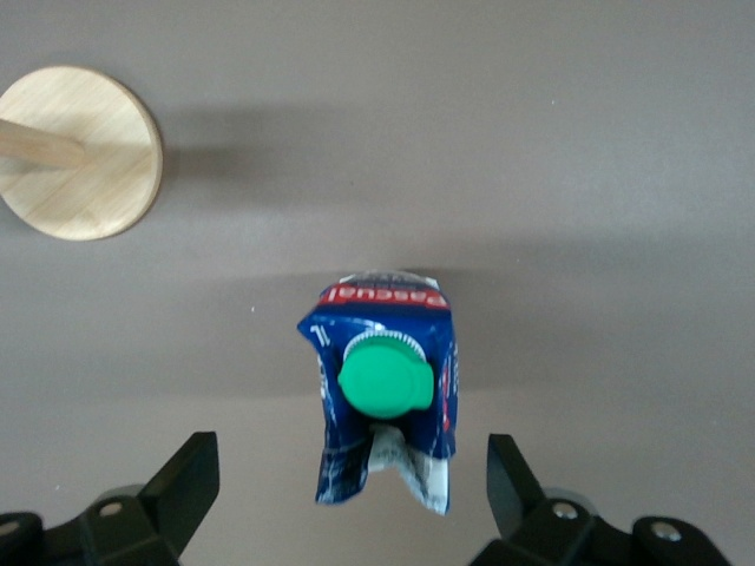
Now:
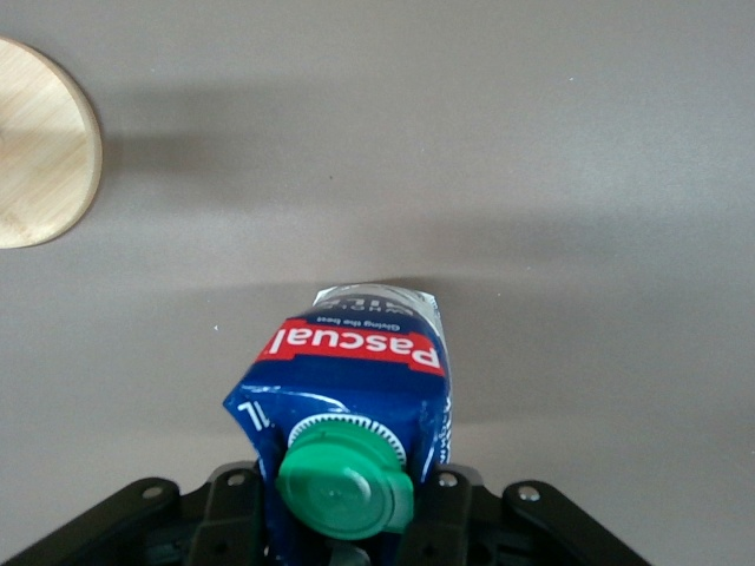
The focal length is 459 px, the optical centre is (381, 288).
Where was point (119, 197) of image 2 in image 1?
[175, 198]
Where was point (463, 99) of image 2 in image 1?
[462, 118]
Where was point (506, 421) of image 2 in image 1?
[499, 393]
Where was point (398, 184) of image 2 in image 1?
[407, 189]
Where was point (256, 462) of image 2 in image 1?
on the gripper
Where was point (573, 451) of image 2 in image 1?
[558, 419]
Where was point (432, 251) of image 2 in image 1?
[436, 246]
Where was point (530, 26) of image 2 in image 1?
[518, 58]
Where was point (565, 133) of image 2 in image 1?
[548, 147]
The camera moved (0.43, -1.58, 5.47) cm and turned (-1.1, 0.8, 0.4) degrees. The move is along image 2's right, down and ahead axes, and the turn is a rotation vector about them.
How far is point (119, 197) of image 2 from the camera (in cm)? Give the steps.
Same point in image 1: (175, 198)
Lens distortion: small
With the camera's turn undone = (175, 198) rotated by (1.1, -0.8, -0.4) degrees = (166, 190)
Disparity in x = 166 - 119 = 47 px
Pixels from centre = 166 - 381 = -215 px
Depth = (focal length * move right - pixels from centre * move ahead) / disparity = (459 * 0.43 - (-215) * 5.47) / 47 = (197.37 - (-1176.05)) / 47 = 1373.42 / 47 = 29.2 cm
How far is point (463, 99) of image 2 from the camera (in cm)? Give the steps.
Same point in image 1: (462, 118)
Lens distortion: small
With the camera's turn undone = (462, 118) rotated by (1.1, -0.8, -0.4) degrees = (455, 108)
Disparity in y = 108 - 99 = 9 px, too small to triangulate
Depth by eye: about 28.2 cm
